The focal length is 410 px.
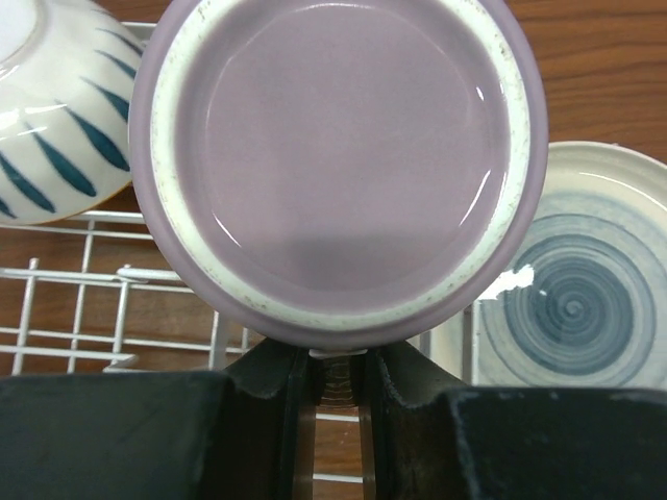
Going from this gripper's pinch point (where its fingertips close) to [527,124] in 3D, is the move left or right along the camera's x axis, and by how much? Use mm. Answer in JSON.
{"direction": "right", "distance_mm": 39}

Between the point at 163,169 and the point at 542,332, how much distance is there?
0.707 feet

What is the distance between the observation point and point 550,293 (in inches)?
9.05

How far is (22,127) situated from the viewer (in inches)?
5.78

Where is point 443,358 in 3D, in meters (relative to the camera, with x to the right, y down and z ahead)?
(0.056, 0.056, 0.225)

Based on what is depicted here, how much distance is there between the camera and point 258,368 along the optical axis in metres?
0.083

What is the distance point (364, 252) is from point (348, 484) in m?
0.188

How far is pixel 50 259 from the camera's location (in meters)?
0.247

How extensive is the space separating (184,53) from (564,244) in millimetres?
223

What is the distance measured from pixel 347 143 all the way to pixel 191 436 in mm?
66

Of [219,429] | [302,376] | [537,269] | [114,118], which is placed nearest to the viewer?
[219,429]

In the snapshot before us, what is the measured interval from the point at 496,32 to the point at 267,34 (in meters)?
0.046

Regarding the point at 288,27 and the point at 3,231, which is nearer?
the point at 288,27

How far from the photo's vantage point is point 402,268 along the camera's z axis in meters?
0.084

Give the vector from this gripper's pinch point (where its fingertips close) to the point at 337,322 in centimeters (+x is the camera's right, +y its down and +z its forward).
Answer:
(0.0, -0.5, -6.7)

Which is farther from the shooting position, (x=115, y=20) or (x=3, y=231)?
(x=3, y=231)

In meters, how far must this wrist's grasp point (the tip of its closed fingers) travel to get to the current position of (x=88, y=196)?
0.113

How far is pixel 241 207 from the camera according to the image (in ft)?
0.275

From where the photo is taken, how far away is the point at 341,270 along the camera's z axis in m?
0.084

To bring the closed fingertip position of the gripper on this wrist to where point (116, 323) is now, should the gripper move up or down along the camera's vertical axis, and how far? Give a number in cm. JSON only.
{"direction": "down", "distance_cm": 2.2}

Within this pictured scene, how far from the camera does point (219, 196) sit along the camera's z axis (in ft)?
0.275

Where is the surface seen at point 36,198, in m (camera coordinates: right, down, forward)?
(-0.119, -0.023, 0.159)

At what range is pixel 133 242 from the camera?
0.807 ft

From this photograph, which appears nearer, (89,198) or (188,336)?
(89,198)

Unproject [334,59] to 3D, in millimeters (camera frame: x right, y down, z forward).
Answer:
(-2, -40, 84)

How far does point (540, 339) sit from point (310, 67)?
20.3 centimetres

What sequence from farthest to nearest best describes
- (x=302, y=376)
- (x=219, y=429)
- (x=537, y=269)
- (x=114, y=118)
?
1. (x=537, y=269)
2. (x=114, y=118)
3. (x=302, y=376)
4. (x=219, y=429)
